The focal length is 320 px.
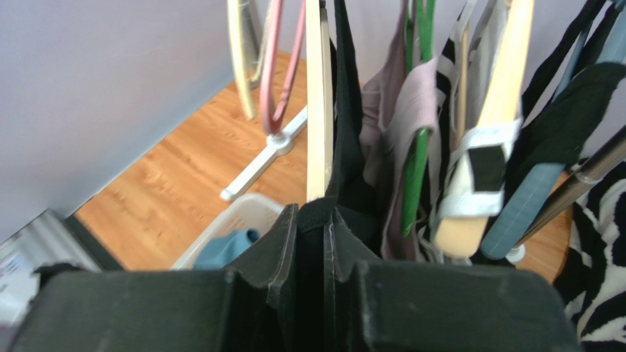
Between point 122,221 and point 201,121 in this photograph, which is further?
point 201,121

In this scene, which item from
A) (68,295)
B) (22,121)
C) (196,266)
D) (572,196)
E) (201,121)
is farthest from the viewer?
(201,121)

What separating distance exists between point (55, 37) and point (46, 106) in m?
0.139

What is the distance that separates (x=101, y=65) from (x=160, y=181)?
0.281 meters

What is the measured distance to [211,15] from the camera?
83.5cm

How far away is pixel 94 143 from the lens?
74.3 cm

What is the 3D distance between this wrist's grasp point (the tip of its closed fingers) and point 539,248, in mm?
600

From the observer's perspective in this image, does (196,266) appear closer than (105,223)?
Yes

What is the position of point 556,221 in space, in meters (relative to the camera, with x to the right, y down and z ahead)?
(0.467, 0.087, 0.588)

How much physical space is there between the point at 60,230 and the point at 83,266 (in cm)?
13.3

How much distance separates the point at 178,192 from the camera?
723 millimetres

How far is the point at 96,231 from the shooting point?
2.258 feet

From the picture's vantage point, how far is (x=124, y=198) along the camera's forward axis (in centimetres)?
73.1

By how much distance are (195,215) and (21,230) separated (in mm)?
405

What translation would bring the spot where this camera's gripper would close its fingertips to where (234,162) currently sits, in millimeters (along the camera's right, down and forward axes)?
(-178, -47, 604)

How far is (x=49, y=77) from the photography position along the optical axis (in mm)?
618

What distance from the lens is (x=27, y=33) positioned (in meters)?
0.565

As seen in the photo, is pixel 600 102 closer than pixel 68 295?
No

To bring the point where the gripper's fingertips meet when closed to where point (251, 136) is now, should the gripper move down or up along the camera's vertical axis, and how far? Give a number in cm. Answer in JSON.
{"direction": "up", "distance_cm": 11.4}

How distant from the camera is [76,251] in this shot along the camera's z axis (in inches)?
26.04

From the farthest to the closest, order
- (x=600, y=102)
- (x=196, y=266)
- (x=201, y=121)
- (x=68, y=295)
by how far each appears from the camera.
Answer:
(x=201, y=121), (x=196, y=266), (x=600, y=102), (x=68, y=295)

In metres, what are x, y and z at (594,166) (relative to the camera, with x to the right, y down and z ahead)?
(0.307, -0.009, 0.335)

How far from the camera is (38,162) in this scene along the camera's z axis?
671 mm

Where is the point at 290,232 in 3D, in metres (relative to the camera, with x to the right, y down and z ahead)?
(-0.006, 0.019, 0.106)

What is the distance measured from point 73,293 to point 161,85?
2.927ft

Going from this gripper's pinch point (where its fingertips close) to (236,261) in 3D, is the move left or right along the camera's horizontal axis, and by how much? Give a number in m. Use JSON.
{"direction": "left", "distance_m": 0.018}

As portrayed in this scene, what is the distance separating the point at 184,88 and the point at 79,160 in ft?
1.024
